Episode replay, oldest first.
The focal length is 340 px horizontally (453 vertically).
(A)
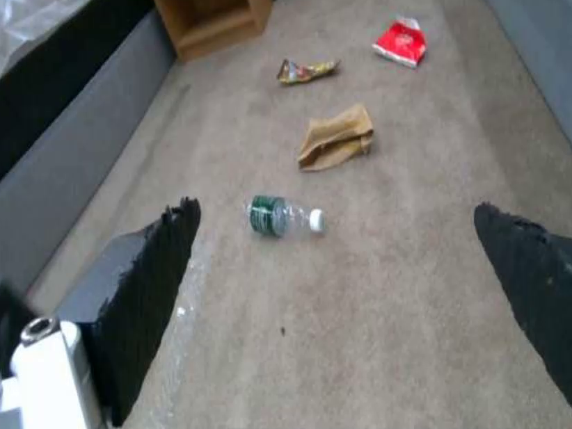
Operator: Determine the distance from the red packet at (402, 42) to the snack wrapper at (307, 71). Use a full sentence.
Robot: The snack wrapper at (307, 71) lies at a distance from the red packet at (402, 42) of about 29.9 cm.
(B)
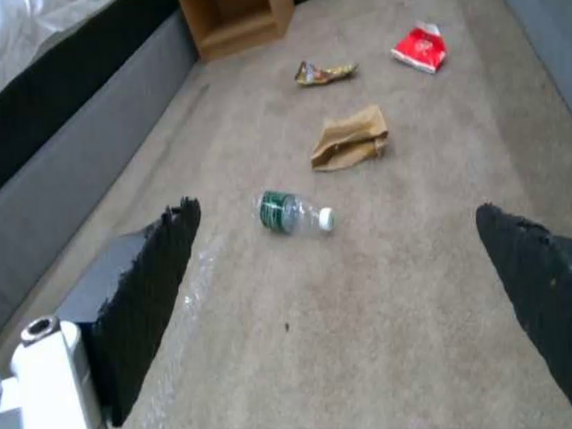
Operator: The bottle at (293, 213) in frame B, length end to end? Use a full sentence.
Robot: The estimated length of the bottle at (293, 213) in frame B is 15.7 cm.
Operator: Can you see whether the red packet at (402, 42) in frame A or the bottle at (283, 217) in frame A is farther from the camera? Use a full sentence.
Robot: Between the red packet at (402, 42) in frame A and the bottle at (283, 217) in frame A, the object deeper in the scene is the red packet.
